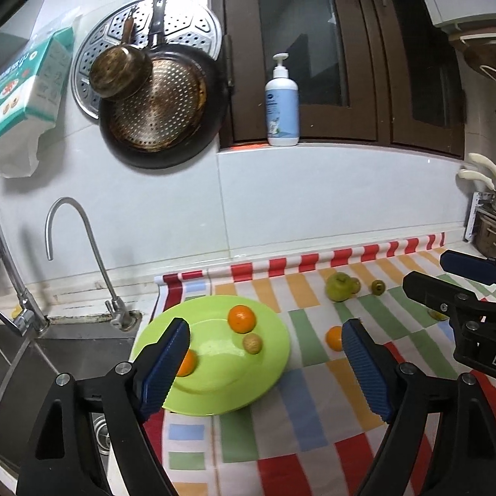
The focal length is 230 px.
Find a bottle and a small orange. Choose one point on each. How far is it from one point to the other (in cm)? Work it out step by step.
Bottle: pixel (282, 90), depth ≈ 33.3 cm
Small orange: pixel (241, 317), depth ≈ 31.8 cm
Offset in the image plane ≈ 38.3 cm
Depth offset = 33.3 - 31.8 = 1.5 cm
Straight-line distance = √(offset in the image plane² + depth offset²) = √(38.3² + 1.5²) = 38.3 cm
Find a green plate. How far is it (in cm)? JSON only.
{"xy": [229, 377], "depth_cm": 26.0}
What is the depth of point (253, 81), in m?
0.367
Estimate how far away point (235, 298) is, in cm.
38.4
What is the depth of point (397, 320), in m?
0.326
